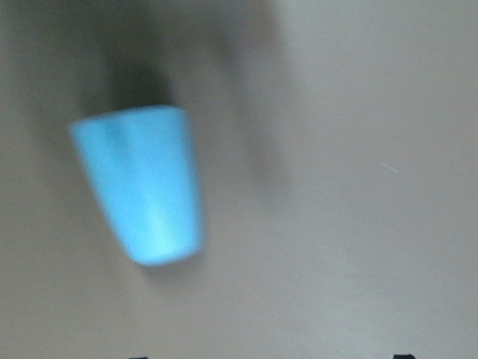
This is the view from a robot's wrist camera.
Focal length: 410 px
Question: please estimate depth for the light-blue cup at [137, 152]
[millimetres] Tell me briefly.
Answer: Relative to the camera, the light-blue cup at [137, 152] sits at a depth of 286 mm.

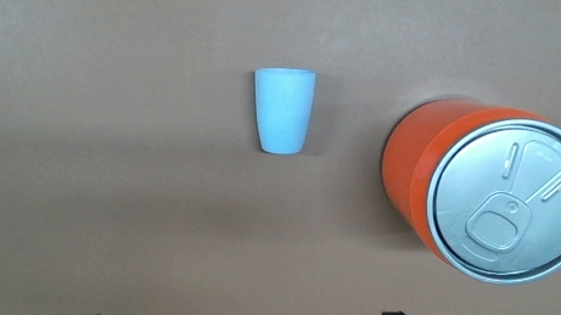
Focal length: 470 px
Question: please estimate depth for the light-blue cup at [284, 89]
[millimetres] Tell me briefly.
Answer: Relative to the camera, the light-blue cup at [284, 89] sits at a depth of 587 mm.

